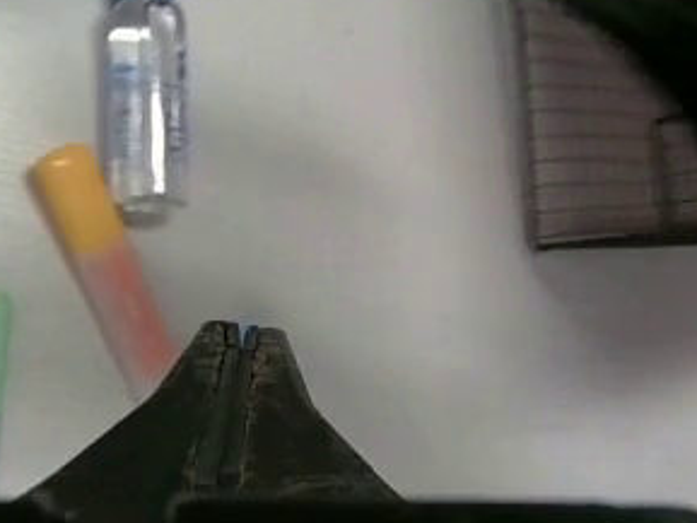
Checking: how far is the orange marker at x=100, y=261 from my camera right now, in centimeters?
Approximately 37 centimeters
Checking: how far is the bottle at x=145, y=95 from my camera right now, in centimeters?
Approximately 38 centimeters
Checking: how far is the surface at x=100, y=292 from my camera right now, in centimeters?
Approximately 38 centimeters
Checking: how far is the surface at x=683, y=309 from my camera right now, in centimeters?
Approximately 64 centimeters
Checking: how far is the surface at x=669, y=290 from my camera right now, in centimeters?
Approximately 64 centimeters
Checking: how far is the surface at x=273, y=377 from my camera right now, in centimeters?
Approximately 12 centimeters
